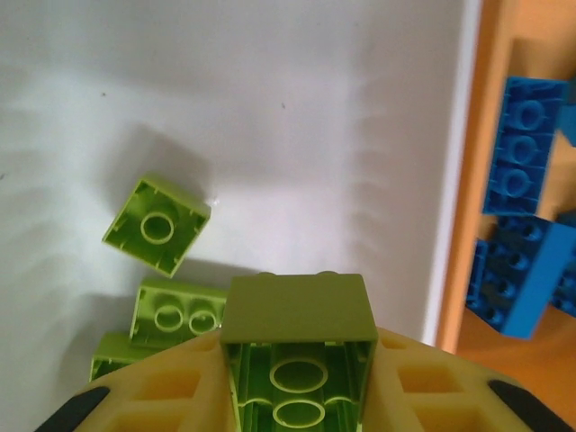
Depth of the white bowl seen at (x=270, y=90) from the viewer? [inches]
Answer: 6.3 inches.
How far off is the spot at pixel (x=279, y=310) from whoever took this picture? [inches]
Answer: 3.0 inches.
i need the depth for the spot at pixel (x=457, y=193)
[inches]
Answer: 4.9 inches.
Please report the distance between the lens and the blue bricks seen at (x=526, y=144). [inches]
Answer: 6.6 inches.
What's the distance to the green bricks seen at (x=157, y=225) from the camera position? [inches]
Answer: 5.8 inches.
